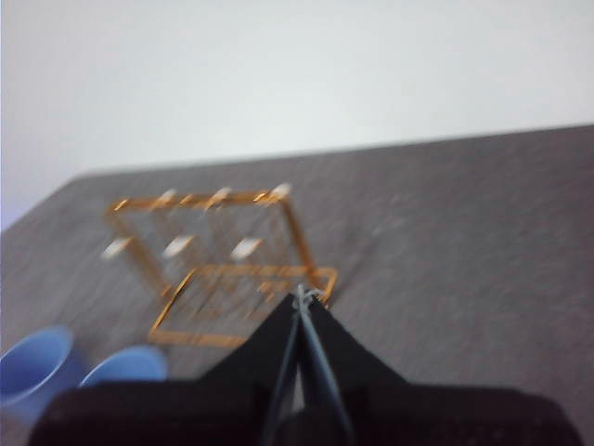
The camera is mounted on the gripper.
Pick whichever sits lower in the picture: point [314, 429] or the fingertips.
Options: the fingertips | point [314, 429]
point [314, 429]

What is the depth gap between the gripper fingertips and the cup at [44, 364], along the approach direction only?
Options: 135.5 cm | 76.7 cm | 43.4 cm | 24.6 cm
24.6 cm

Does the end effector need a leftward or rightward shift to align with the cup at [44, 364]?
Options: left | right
left

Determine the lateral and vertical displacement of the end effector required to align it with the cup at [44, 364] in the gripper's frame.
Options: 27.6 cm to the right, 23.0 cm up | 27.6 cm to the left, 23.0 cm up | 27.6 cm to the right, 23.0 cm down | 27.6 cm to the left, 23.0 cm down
27.6 cm to the left, 23.0 cm down

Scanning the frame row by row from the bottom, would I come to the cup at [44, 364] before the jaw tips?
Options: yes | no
yes

